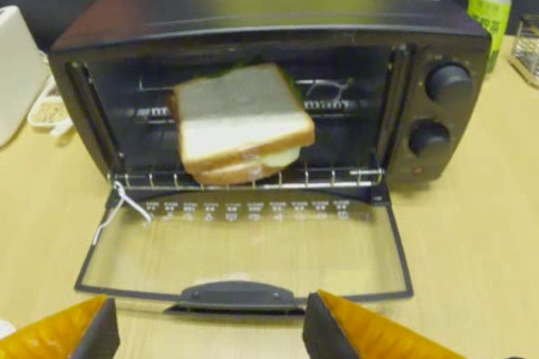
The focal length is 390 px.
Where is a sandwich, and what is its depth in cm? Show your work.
Pixel: (237, 111)
Edges: (178, 141), (304, 110)
Apparent size = √((304 − 178)² + (141 − 110)²) = 130 px
True size ≈ 10.2 cm
Depth = focal length × true size ÷ apparent size = 390 × 10.2 ÷ 130 = 30.6 cm
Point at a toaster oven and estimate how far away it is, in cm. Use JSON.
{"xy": [195, 22], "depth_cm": 26.0}
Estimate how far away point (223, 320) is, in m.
0.27
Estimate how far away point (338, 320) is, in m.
0.12
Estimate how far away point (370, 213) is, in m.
0.33
